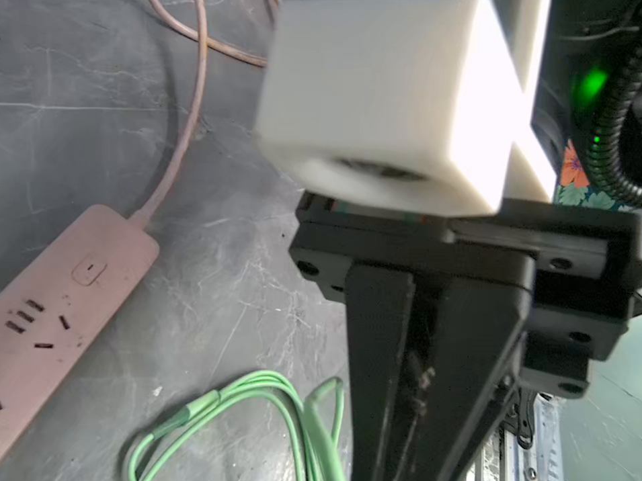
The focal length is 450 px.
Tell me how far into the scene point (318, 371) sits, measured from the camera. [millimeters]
326 mm
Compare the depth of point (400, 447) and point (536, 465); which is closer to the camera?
point (400, 447)
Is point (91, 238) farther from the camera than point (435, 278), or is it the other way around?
point (91, 238)
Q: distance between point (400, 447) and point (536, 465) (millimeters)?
361 mm
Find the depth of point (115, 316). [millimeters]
274 mm
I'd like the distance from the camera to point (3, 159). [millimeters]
286 mm
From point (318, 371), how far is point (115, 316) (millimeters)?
136 mm
